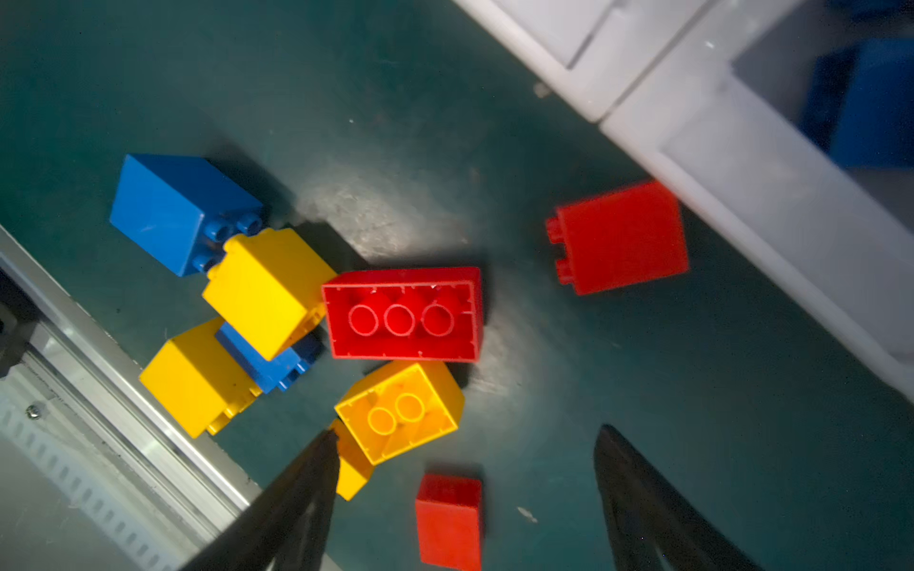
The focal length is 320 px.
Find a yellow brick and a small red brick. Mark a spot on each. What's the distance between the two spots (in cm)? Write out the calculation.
Yellow brick: at (400, 410), depth ≈ 14.2 cm
Small red brick: at (449, 519), depth ≈ 15.9 cm
Offset in the image plane ≈ 6.1 cm
Depth offset = 15.9 - 14.2 = 1.7 cm
Total distance = √(offset in the image plane² + depth offset²) = √(6.1² + 1.7²) = 6.3 cm
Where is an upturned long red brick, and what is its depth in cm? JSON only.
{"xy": [402, 317], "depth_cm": 13.5}
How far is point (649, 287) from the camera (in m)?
0.131
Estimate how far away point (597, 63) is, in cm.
8.5
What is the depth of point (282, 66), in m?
0.138
